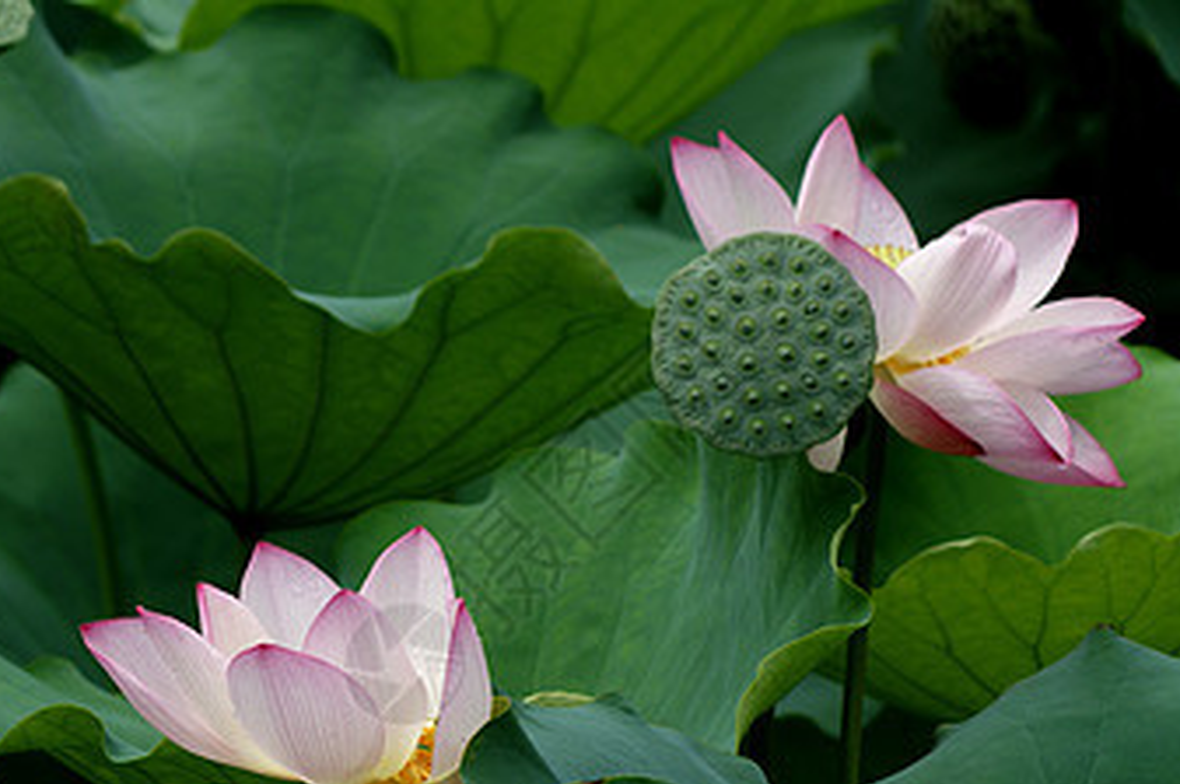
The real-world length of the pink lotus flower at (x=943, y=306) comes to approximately 0.24m.
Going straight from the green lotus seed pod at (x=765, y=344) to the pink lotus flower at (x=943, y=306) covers 0.11m.
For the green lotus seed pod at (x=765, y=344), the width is 0.09m.
